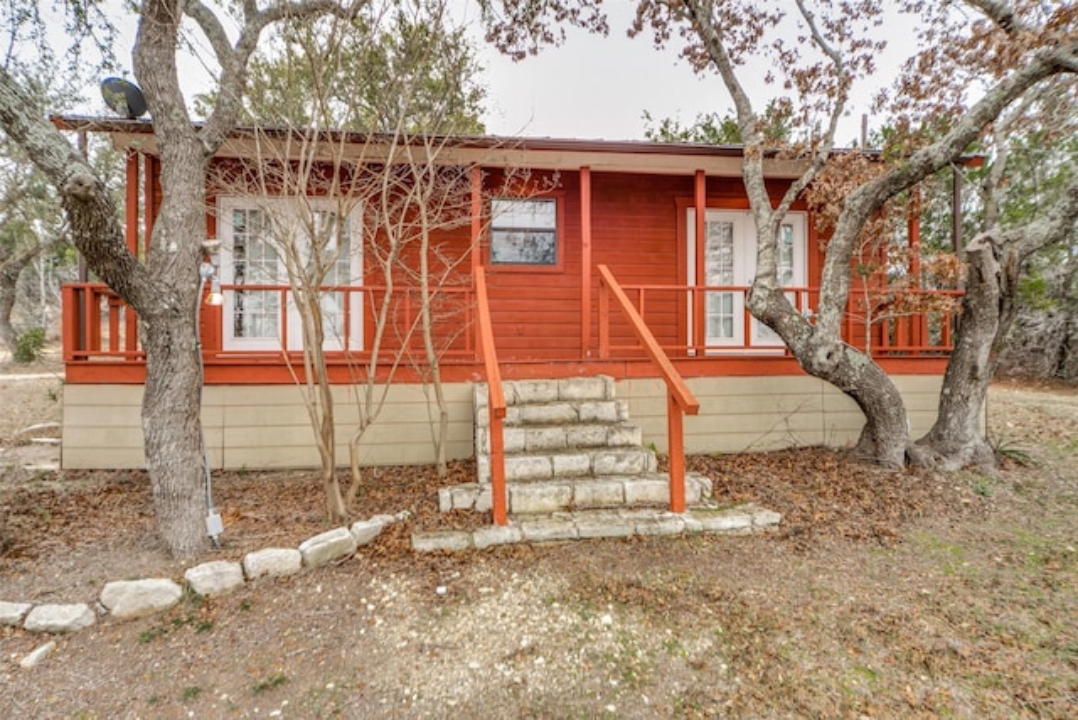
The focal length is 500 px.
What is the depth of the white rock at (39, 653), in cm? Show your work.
Endpoints: (20, 668), (54, 641)
Actual span ≈ 19.6 cm
Span in the image = √((54 - 20)² + (668 - 641)²) = 43 px
Distance = focal length × actual span / span in the image = 500 × 19.6 / 43 = 227.9 cm
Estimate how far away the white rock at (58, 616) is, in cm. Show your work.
Endpoints: (24, 619), (96, 617)
Actual span ≈ 35.3 cm
Span in the image = √((96 - 24)² + (619 - 617)²) = 72 px
Distance = focal length × actual span / span in the image = 500 × 35.3 / 72 = 245.1 cm
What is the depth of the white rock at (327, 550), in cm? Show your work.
Endpoints: (301, 556), (355, 538)
Actual span ≈ 34.4 cm
Span in the image = √((355 - 301)² + (556 - 538)²) = 57 px
Distance = focal length × actual span / span in the image = 500 × 34.4 / 57 = 301.8 cm
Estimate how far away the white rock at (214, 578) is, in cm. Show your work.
Endpoints: (187, 583), (243, 573)
Actual span ≈ 30.9 cm
Span in the image = √((243 - 187)² + (583 - 573)²) = 57 px
Distance = focal length × actual span / span in the image = 500 × 30.9 / 57 = 271.1 cm
